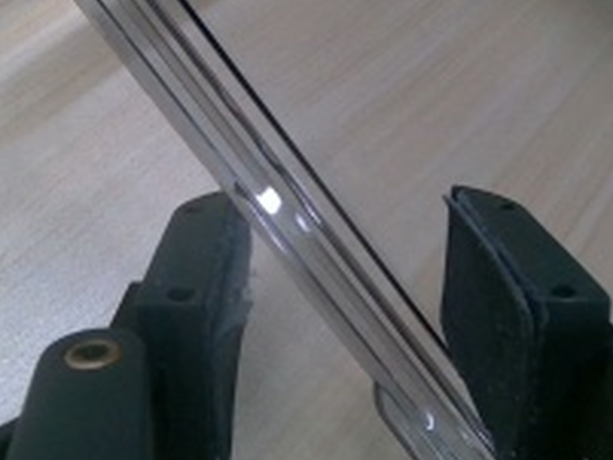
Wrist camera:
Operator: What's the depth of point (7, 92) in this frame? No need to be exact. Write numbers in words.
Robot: one hundred forty-five millimetres
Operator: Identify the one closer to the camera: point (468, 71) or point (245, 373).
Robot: point (245, 373)
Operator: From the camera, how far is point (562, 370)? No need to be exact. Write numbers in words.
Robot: seventy-five millimetres
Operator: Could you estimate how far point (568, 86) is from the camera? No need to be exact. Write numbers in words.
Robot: one hundred eighty-seven millimetres
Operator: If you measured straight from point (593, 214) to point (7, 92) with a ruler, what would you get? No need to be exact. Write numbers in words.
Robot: one hundred forty-six millimetres
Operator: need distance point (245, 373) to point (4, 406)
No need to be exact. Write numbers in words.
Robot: forty-six millimetres
